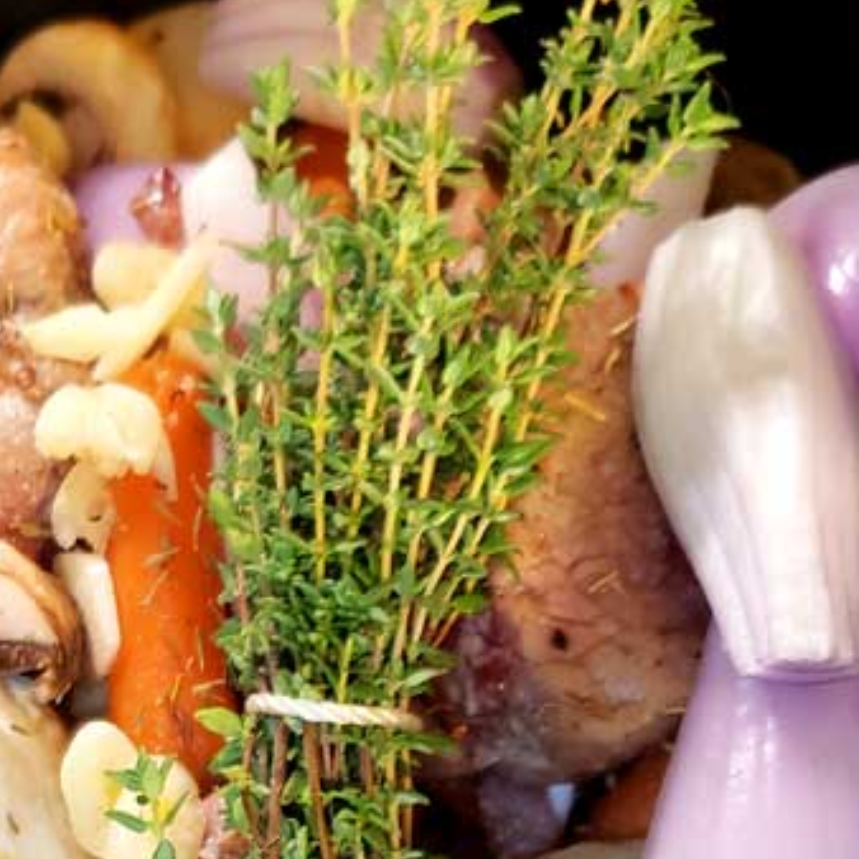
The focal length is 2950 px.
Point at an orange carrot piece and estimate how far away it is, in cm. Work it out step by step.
Pixel: (166, 583)
Edges: (166, 354), (166, 750)
Size in pixels = 750 − 354 = 396 px
Physical size ≈ 5.6 cm
Depth = focal length × physical size ÷ size in pixels = 2950 × 5.6 ÷ 396 = 41.7 cm
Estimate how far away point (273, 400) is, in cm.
38.0
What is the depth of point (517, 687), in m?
0.406
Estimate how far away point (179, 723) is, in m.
0.410
